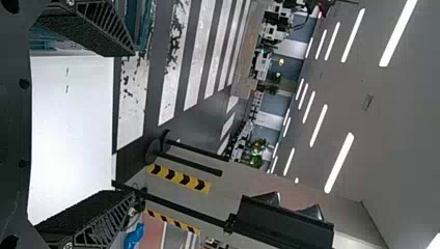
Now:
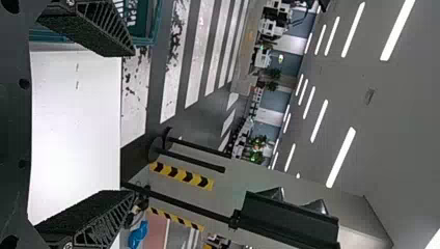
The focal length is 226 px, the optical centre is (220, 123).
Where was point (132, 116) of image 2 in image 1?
[129, 119]
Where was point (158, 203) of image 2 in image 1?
[154, 206]
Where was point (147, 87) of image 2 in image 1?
[146, 90]
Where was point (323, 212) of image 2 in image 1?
[319, 217]
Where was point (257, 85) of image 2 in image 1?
[258, 89]
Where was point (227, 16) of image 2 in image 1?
[228, 20]
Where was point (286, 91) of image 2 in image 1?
[287, 95]
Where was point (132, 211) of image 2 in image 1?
[128, 213]
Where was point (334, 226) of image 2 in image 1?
[330, 232]
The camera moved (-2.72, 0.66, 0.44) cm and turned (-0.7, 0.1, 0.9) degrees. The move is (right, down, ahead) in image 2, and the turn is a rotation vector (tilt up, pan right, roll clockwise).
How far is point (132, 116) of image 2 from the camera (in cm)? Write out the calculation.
In image 1: (129, 119)
Lens distortion: small
Without the rotation = (129, 119) rotated by (0.7, -0.1, -0.9) degrees = (128, 118)
Parallax in x = 128 - 132 = -4 px, too small to triangulate
Depth by eye ≈ 206.2 cm
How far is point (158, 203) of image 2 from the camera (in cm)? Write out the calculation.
In image 1: (154, 206)
Lens distortion: small
Without the rotation = (154, 206) rotated by (0.7, -0.1, -0.9) degrees = (155, 204)
Parallax in x = 155 - 158 = -3 px, too small to triangulate
Depth by eye ≈ 281.6 cm
